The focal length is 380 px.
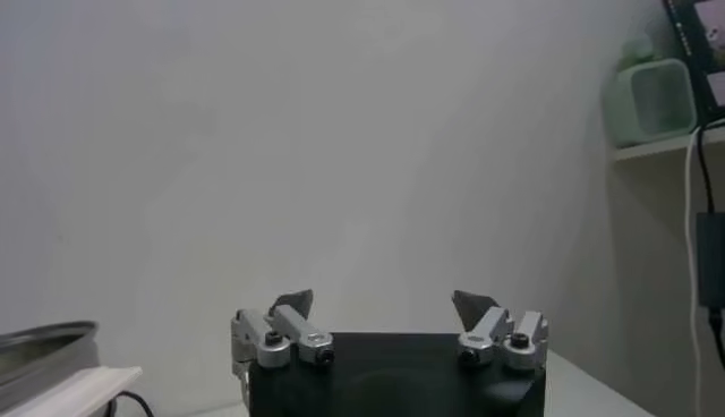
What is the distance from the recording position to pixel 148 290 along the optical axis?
0.599 metres

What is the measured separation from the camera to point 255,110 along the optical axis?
2.027 feet

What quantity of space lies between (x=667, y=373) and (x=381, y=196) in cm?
64.2

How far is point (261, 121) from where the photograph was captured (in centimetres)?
61.9

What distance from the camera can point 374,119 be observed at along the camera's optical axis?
0.638 m

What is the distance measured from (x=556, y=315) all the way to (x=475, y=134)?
358mm

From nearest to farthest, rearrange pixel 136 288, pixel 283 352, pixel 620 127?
pixel 283 352 → pixel 136 288 → pixel 620 127

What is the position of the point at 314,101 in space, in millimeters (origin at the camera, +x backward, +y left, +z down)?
(-627, 88, -186)

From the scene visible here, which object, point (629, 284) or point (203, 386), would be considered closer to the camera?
point (203, 386)

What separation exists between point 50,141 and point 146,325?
12.94 inches

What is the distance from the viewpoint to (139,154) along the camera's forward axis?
0.600 metres

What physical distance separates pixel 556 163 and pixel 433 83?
0.872 feet

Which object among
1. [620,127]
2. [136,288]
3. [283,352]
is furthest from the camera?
[620,127]

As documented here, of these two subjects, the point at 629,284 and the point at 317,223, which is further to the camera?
the point at 629,284

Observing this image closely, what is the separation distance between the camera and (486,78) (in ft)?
2.160

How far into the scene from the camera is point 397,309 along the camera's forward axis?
63.8 centimetres

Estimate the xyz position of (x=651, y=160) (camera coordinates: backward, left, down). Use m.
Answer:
(-0.691, -0.530, -0.098)

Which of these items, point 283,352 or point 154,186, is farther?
point 154,186

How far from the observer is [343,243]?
0.631 metres

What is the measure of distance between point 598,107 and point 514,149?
18.1 centimetres

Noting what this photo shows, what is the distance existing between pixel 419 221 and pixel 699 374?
1.810ft

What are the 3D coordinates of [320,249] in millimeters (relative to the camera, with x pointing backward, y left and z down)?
(-626, 78, 61)

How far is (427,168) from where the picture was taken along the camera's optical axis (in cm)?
64.7
